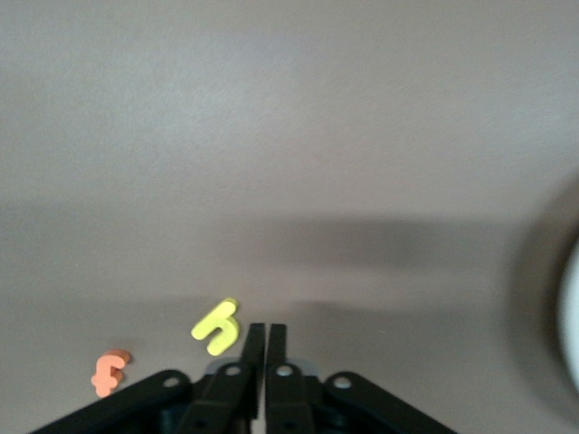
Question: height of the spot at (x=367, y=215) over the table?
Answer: Roughly 0.0 cm.

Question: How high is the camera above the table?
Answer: Roughly 21.3 cm.

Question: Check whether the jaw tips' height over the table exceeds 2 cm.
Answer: Yes.

